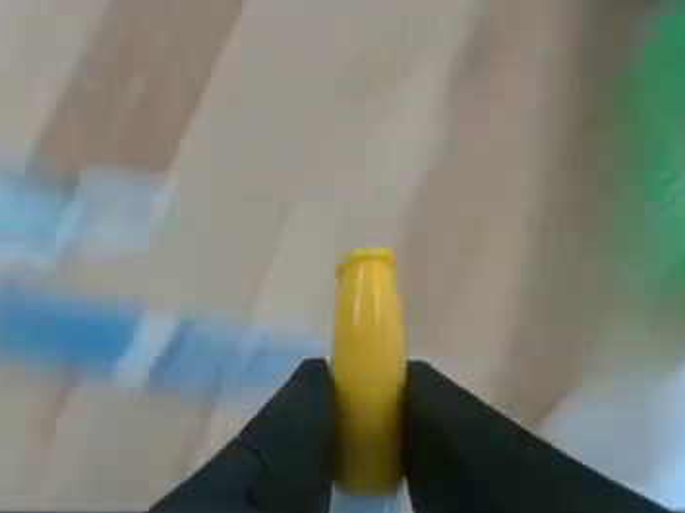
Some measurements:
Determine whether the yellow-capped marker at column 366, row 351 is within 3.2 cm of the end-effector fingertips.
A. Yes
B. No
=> A. Yes
